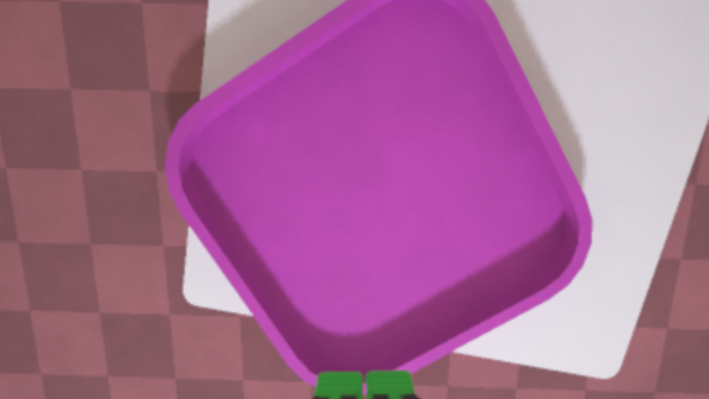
Input: How big is the sideways gap from the hand to the tray near (382, 182), and which way?
Output: Right by 12 mm.
Input: Tell me which way, left or right, the TCP should go for pixel (533, 50).
Output: Right.
Input: For the tray near (382, 182), give the up-or-down offset from the gripper's boresight in the wrist image.
Output: Up by 37 mm.
